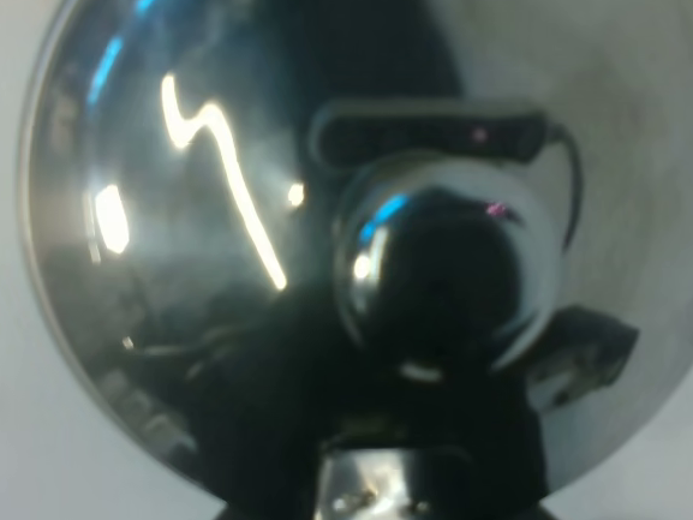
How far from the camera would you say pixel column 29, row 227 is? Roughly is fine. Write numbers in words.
twenty-one centimetres
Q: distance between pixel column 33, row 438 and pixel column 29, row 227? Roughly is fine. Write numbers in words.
six centimetres
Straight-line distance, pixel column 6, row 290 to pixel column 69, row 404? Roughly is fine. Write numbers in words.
four centimetres
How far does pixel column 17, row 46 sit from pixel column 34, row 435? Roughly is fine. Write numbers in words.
eleven centimetres
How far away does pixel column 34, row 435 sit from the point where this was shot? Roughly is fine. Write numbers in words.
twenty-two centimetres
